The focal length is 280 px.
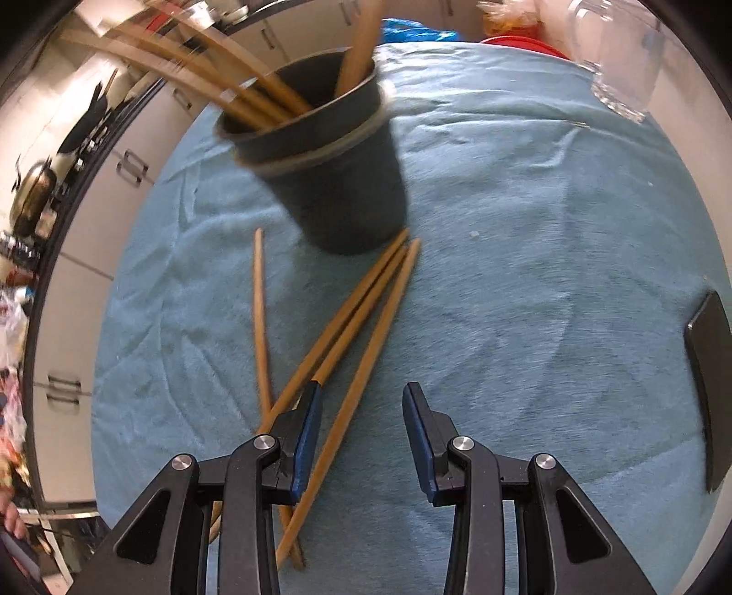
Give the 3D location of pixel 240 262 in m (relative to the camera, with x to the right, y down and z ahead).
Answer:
(-0.091, -0.040, 0.195)

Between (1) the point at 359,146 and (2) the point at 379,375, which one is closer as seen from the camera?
(1) the point at 359,146

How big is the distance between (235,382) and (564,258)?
8.85 inches

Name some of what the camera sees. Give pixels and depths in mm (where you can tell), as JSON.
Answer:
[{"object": "blue cloth", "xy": [525, 256], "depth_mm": 144}, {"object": "glass mug", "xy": [617, 55]}, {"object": "red bowl", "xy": [522, 44]}, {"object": "dark holder cup", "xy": [338, 174], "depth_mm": 107}]

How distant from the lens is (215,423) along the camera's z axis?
16.5cm

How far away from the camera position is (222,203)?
22.3 centimetres

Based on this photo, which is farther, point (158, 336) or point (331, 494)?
point (158, 336)

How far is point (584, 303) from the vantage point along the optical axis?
127 millimetres

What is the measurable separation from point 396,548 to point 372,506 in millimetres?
32

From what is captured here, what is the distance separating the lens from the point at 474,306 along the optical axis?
0.146 m

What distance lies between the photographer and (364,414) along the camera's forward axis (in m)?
0.144

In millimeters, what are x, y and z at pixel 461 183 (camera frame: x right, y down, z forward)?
(68, -91, 168)

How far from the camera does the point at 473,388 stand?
5.28 inches

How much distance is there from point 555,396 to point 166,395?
271mm

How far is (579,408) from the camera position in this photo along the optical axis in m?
0.114

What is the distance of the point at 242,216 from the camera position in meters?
0.209

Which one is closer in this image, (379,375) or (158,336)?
(379,375)

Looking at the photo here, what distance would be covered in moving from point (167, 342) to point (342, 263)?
0.163 meters
